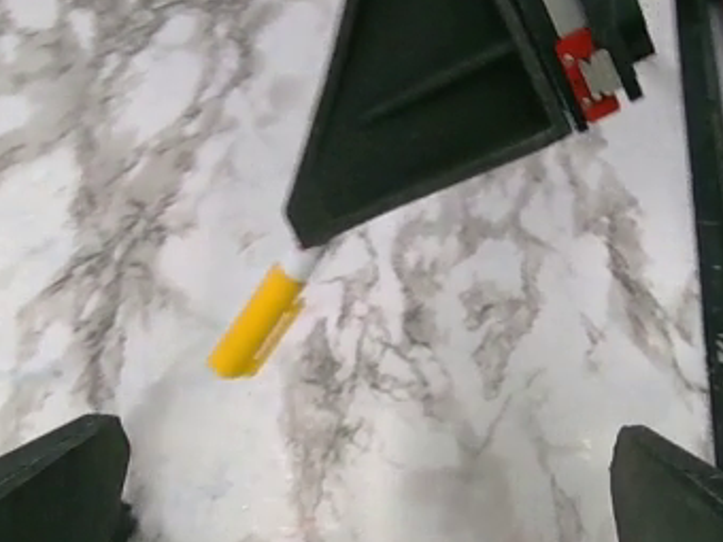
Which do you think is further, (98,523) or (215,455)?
(215,455)

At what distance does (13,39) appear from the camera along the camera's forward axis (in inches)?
22.46

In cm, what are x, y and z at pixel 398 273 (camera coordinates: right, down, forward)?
(2.1, 0.2, 47.0)

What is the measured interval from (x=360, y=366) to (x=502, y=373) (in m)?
0.07

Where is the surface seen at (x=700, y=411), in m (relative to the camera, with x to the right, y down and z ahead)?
(0.177, 0.073, 0.422)

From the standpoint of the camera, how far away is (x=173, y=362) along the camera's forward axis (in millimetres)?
442

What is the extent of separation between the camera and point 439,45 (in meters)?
0.20

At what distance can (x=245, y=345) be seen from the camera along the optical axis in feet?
0.82

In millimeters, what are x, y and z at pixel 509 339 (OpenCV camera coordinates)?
(80, 37, 446)

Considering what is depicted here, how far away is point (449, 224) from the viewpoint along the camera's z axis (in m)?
0.49

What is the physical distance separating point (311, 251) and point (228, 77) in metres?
0.34

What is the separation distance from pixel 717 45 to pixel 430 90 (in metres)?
0.44

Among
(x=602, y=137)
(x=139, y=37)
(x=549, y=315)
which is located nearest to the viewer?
(x=549, y=315)

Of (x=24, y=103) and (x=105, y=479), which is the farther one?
(x=24, y=103)

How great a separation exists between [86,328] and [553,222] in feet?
0.89

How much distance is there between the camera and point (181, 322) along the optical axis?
1.493 ft

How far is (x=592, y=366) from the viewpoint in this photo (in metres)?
0.44

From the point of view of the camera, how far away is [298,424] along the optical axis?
42.2 cm

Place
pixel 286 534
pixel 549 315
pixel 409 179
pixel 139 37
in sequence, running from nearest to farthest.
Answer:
pixel 409 179, pixel 286 534, pixel 549 315, pixel 139 37

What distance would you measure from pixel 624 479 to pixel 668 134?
429 mm

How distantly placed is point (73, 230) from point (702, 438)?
14.36 inches

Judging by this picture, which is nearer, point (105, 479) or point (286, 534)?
point (105, 479)

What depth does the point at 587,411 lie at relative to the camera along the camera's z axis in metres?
0.42
